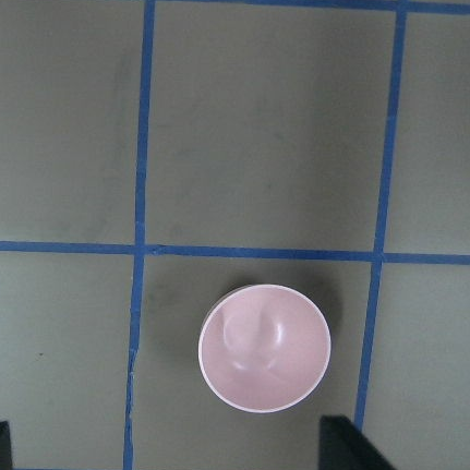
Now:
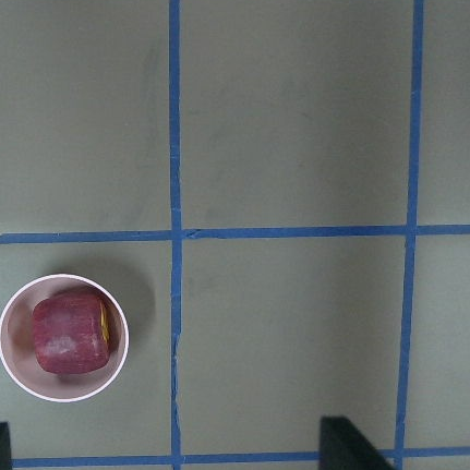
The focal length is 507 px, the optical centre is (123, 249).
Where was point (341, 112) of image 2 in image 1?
[314, 134]
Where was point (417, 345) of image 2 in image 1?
[376, 373]
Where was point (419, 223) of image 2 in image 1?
[386, 250]
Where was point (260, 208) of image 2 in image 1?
[225, 227]
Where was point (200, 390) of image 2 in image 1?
[155, 408]
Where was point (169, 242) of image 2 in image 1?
[131, 257]
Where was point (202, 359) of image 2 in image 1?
[159, 376]
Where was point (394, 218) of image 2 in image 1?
[361, 244]
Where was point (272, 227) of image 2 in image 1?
[236, 247]
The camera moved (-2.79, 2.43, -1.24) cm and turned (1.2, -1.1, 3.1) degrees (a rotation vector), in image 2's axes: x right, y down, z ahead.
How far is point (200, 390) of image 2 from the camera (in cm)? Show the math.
Match in image 1: (155, 408)
Lens distortion: small
Without the rotation = (155, 408) rotated by (-1.2, 1.1, -3.1) degrees = (174, 418)
Shift in y = 418 - 390 = 28 px
Pixels from centre = 418 - 249 = 169 px
Depth = (focal length · move down - pixels from centre · move ahead) / shift = (507 · 2.43 - 169 · (-1.24)) / 28 = (1232.01 - (-209.56)) / 28 = 1441.57 / 28 = 51.5 cm
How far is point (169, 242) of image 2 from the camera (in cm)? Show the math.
Match in image 1: (131, 257)
Lens distortion: small
Without the rotation = (131, 257) rotated by (-1.2, 1.1, -3.1) degrees = (141, 267)
Shift in x = 141 - 169 = -28 px
Pixels from centre = 141 - 123 = 18 px
Depth = (focal length · move right - pixels from centre · move ahead) / shift = (507 · (-2.79) - 18 · (-1.24)) / (-28) = (-1414.53 - (-22.32)) / (-28) = -1392.21 / (-28) = 49.7 cm
